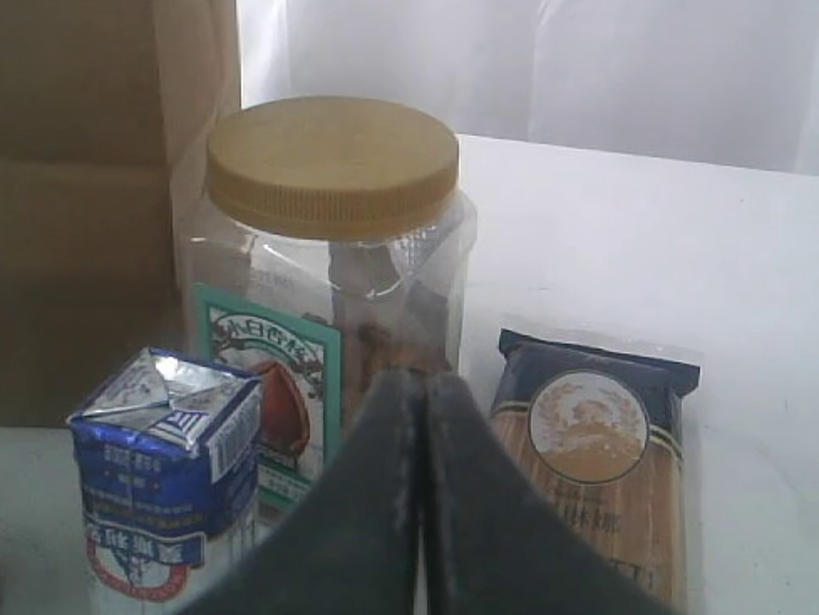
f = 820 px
To aim the arm at the brown paper bag at column 59, row 0, jog it 5 inches to the left and 2 inches up.
Horizontally, the jar at column 327, row 242 is offset from the gripper to the left.
Depth-wise, along the approach, the long spaghetti packet at column 583, row 418 lies in front of the fingers by 9 inches.
Seen from the wrist camera, the long spaghetti packet at column 583, row 418 is offset from the fingertips by 3 inches to the right.
